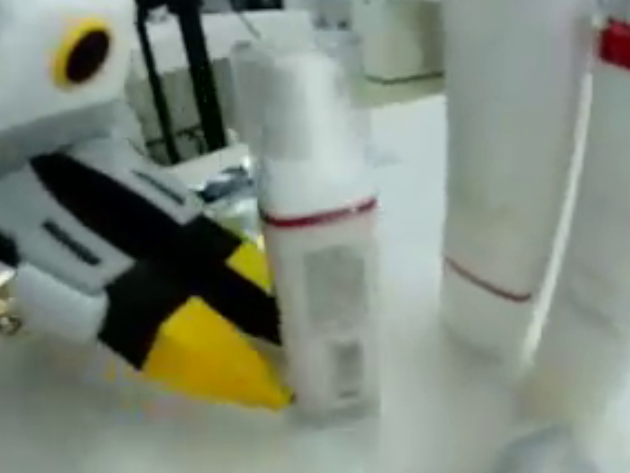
The image puts point (438,114) at a depth of forty-five centimetres.
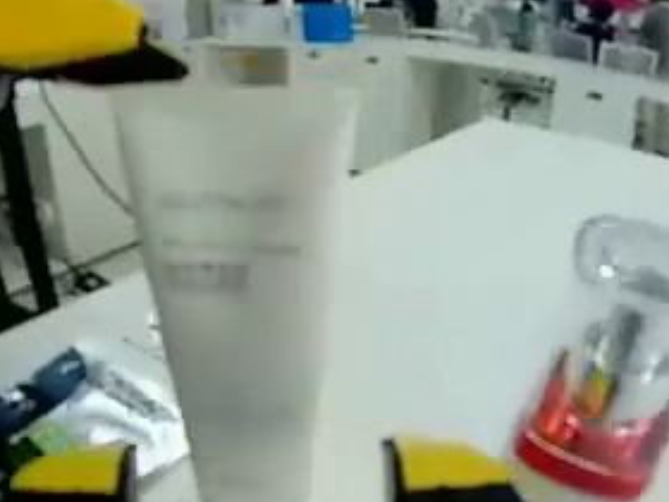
The image puts point (361,254) at a depth of forty-five centimetres.
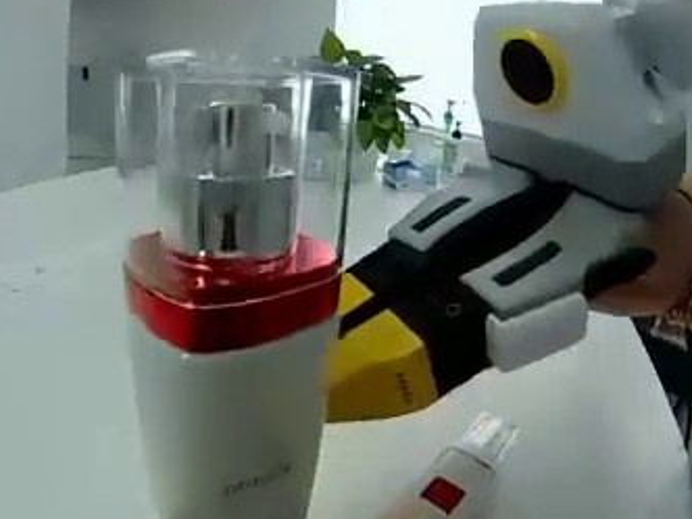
The image puts point (278,349) at a depth of eight centimetres.
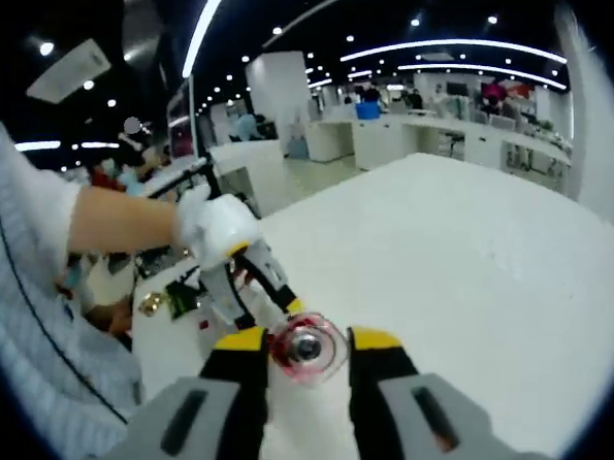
The image puts point (384,139) at a depth of two hundred thirty-two centimetres.
